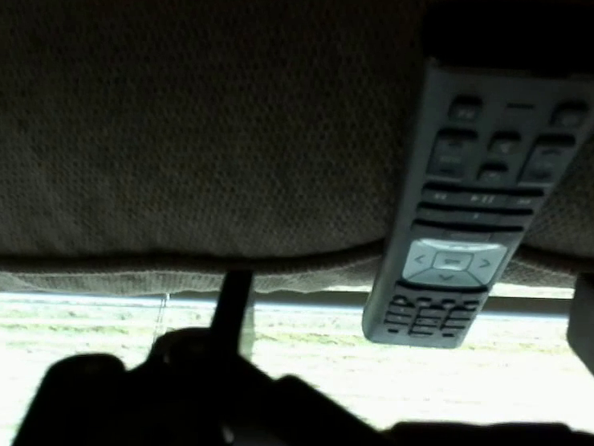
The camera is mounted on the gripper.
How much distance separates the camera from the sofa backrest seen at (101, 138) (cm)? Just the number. 22.2
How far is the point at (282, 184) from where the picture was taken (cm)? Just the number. 22.0
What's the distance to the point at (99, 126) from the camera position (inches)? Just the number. 8.6
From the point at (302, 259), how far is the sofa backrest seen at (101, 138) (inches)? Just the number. 3.7
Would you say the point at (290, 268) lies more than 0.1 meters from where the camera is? Yes
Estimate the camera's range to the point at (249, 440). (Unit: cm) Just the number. 9.2
